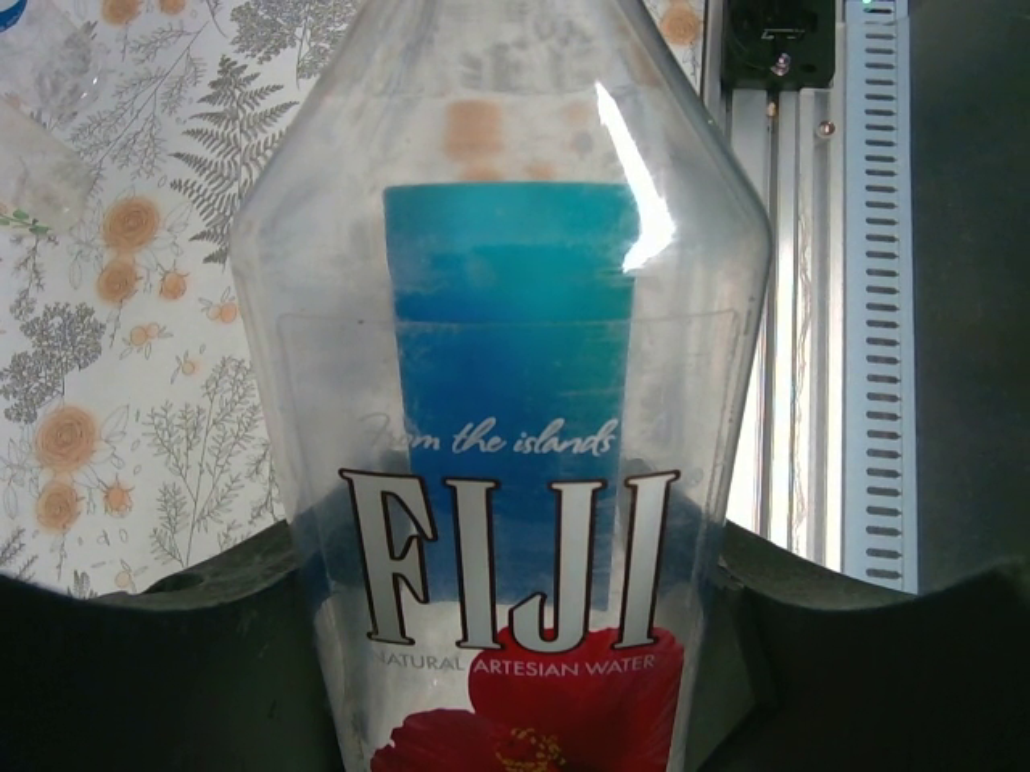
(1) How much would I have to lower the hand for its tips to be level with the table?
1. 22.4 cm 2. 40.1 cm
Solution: 1. 22.4 cm
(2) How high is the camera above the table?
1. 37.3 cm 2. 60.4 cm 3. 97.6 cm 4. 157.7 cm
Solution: 1. 37.3 cm
